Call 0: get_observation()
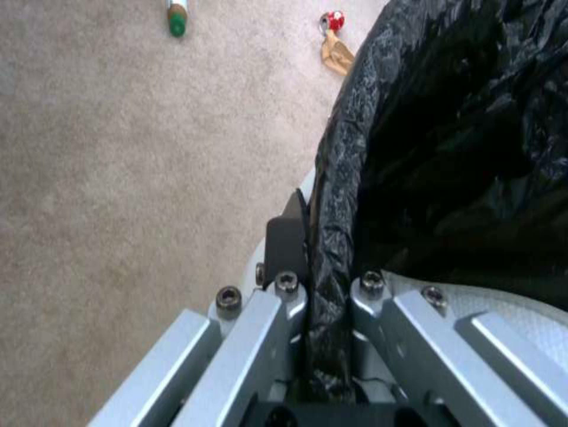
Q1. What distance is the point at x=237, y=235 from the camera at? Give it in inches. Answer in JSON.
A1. {"answer_in": 23.1}

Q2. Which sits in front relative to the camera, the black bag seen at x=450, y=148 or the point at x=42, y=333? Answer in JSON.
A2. {"answer": "black bag seen at x=450, y=148"}

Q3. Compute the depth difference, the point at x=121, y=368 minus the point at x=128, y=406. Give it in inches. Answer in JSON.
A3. {"answer_in": 13.6}

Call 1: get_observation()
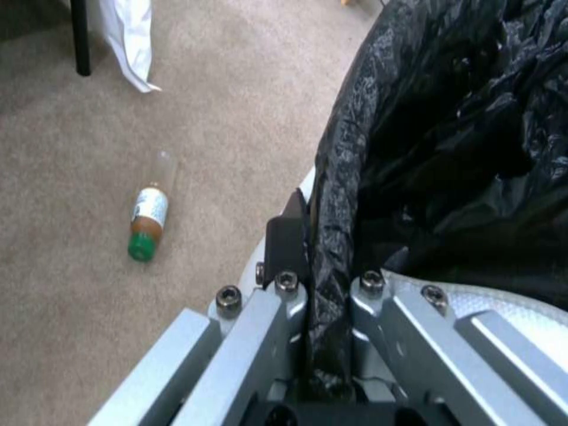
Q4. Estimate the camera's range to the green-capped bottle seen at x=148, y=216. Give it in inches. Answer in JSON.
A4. {"answer_in": 18.6}

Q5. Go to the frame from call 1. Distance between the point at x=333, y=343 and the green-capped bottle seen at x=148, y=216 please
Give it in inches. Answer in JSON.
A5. {"answer_in": 17.8}

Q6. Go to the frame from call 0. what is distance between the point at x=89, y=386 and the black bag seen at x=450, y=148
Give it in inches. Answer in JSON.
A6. {"answer_in": 18.3}

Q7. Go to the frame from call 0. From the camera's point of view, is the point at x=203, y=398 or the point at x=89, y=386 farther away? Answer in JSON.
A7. {"answer": "point at x=89, y=386"}

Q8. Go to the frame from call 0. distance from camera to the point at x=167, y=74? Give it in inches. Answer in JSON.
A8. {"answer_in": 27.0}

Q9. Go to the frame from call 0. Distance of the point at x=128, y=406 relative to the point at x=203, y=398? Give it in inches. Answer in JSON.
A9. {"answer_in": 0.7}

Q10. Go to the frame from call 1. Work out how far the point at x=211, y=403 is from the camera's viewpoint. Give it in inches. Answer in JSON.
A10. {"answer_in": 2.4}

